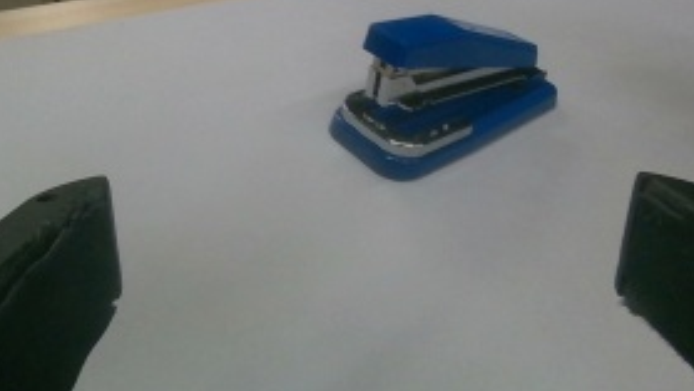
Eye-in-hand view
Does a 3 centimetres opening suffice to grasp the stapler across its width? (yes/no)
No
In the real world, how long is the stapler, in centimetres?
10.9
